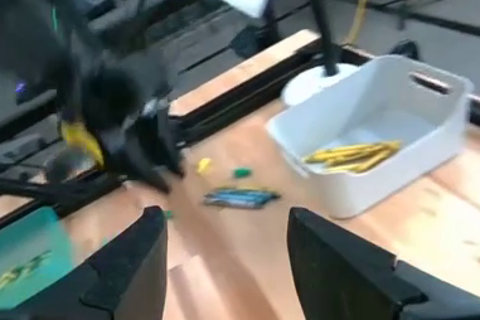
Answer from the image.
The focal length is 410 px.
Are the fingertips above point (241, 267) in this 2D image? Yes.
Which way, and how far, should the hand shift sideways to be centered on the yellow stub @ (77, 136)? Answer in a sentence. The sideways correction needed to align the end effector with the yellow stub @ (77, 136) is 11.9 centimetres left.
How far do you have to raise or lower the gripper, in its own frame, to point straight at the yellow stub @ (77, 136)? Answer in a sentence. In the tool frame, the vertical correction needed to align with the yellow stub @ (77, 136) is 6.0 centimetres down.
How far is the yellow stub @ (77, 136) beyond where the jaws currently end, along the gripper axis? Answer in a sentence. The remaining forward travel before the fingers are even with the yellow stub @ (77, 136) is 25.8 centimetres.
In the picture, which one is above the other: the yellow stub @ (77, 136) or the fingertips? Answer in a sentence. In the picture, the yellow stub @ (77, 136) is above the fingertips.
